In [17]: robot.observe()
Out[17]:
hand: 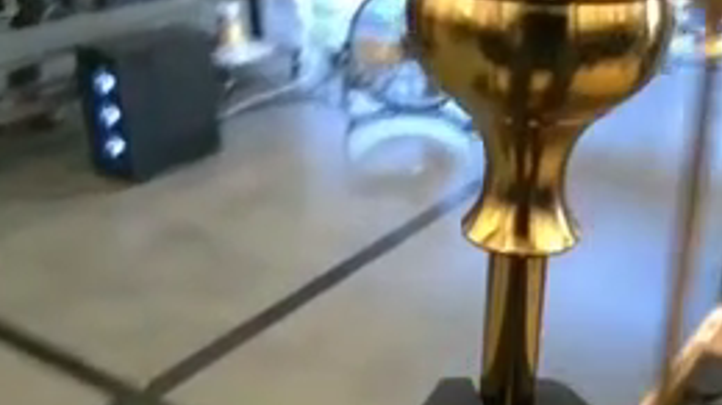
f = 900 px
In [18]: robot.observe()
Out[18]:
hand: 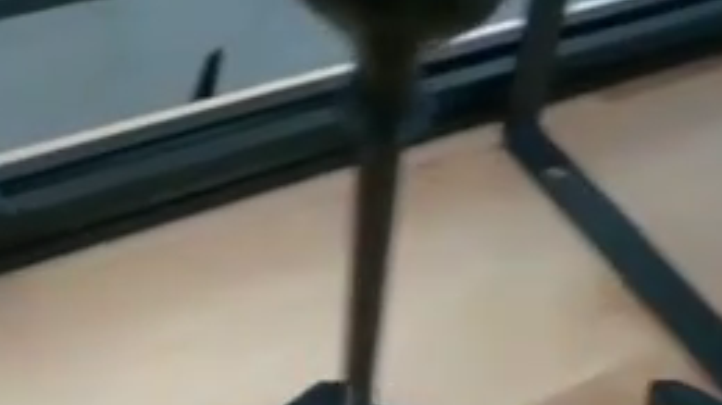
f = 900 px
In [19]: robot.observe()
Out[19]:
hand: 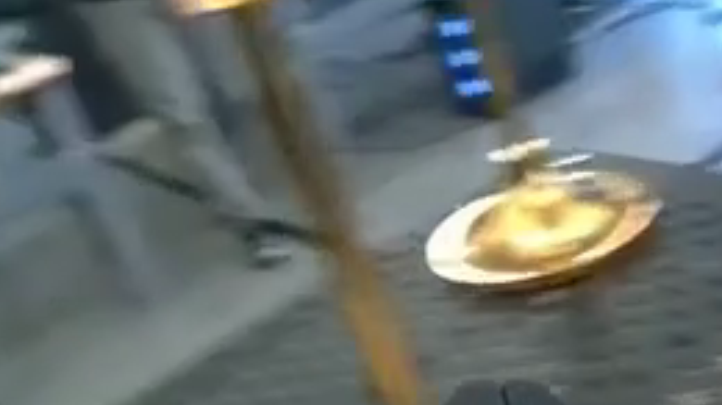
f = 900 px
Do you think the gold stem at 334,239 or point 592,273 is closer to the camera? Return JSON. {"value": "gold stem at 334,239"}
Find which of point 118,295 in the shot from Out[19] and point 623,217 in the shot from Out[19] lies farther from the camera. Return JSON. {"value": "point 118,295 in the shot from Out[19]"}
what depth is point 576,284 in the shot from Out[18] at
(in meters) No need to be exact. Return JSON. {"value_m": 0.3}
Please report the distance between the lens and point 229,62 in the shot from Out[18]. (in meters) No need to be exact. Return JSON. {"value_m": 1.5}
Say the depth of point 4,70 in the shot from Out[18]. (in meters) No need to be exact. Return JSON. {"value_m": 1.5}
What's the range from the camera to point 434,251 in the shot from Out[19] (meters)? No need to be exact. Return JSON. {"value_m": 0.3}
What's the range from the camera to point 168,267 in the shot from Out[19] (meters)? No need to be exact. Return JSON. {"value_m": 3.0}
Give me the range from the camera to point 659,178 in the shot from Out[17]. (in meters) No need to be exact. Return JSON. {"value_m": 3.2}
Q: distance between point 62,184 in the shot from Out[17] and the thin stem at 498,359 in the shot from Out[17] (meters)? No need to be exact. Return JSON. {"value_m": 3.3}
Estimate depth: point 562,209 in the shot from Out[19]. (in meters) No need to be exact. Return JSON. {"value_m": 0.3}
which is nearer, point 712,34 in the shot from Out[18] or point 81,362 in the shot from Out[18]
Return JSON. {"value": "point 81,362 in the shot from Out[18]"}
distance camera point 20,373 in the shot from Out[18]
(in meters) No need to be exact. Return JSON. {"value_m": 0.2}
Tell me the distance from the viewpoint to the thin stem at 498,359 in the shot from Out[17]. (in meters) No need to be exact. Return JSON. {"value_m": 0.1}
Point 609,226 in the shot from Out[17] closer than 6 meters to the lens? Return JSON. {"value": true}
